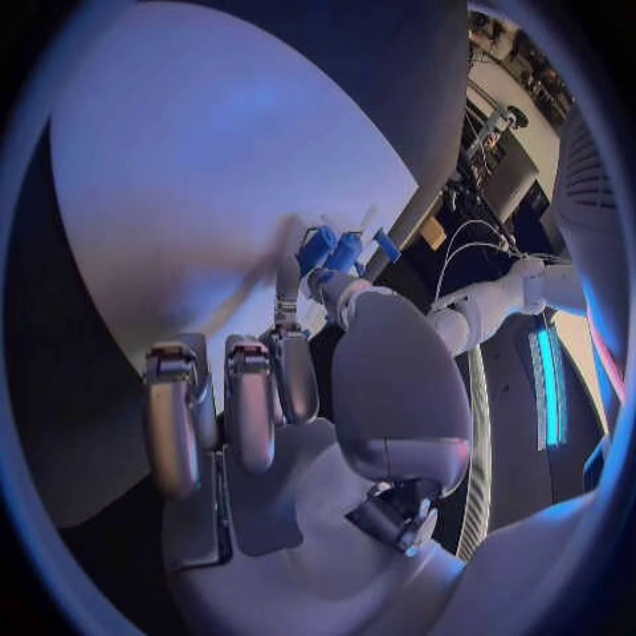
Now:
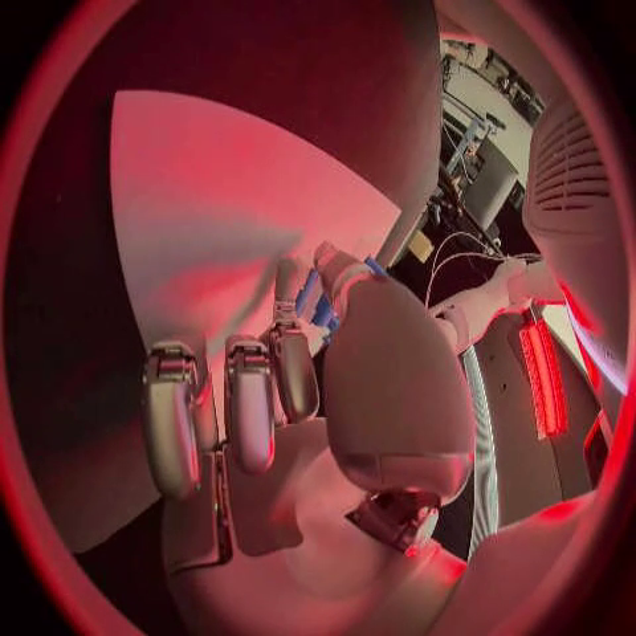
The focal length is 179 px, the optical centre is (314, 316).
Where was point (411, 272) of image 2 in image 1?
[422, 258]
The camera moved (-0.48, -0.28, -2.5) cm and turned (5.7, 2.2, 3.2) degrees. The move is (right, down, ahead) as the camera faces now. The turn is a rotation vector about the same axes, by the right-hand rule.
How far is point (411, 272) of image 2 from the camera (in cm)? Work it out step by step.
Same point in image 1: (422, 258)
Lens distortion: too large to triangulate
Estimated depth ≈ 246.6 cm
